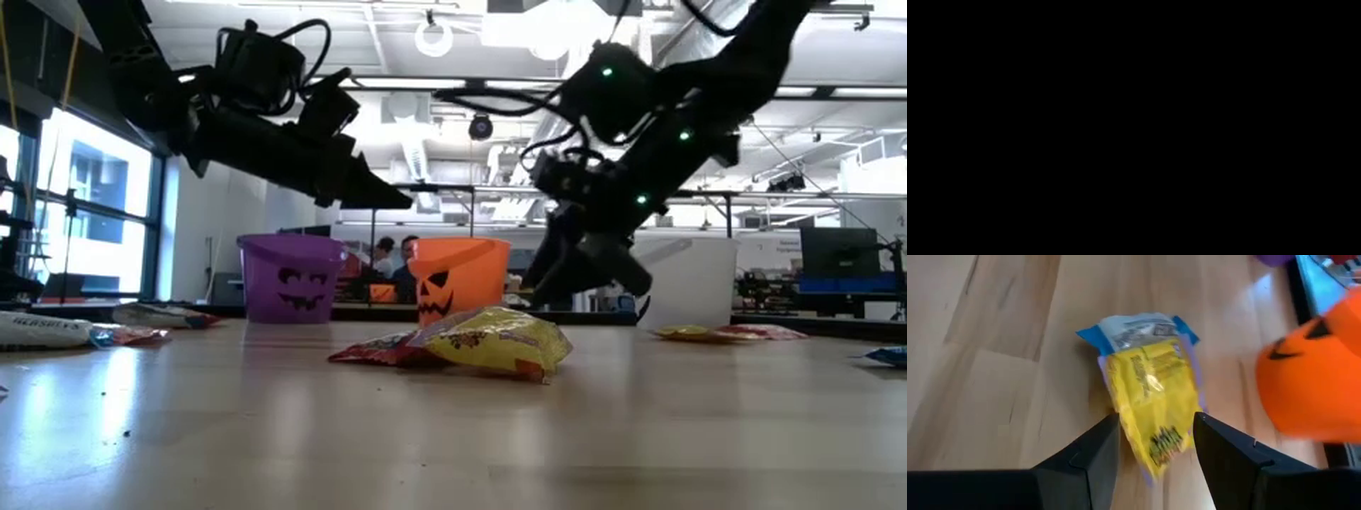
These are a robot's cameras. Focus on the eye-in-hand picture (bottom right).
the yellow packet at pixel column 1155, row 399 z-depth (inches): 5.4
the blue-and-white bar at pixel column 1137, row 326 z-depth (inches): 5.8
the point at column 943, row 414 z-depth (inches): 4.1
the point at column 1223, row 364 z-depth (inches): 8.5
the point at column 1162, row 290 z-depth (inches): 7.9
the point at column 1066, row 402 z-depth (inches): 5.2
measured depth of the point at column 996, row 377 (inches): 4.6
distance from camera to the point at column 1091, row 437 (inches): 3.1
